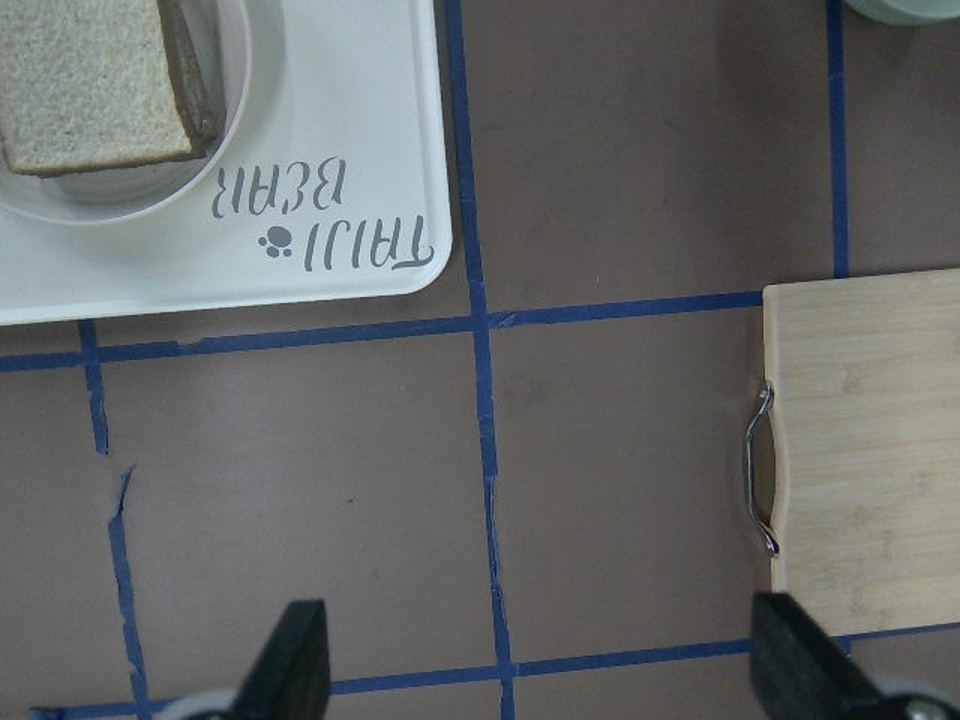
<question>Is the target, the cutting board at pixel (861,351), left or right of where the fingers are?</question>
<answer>right</answer>
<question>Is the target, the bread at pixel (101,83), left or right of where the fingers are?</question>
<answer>left</answer>
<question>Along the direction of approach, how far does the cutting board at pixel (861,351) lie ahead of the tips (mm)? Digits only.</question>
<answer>292</answer>
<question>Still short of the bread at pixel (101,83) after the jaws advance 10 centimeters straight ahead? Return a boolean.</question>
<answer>true</answer>
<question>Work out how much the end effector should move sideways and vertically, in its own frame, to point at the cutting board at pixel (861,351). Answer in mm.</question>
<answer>right by 229, then up by 31</answer>
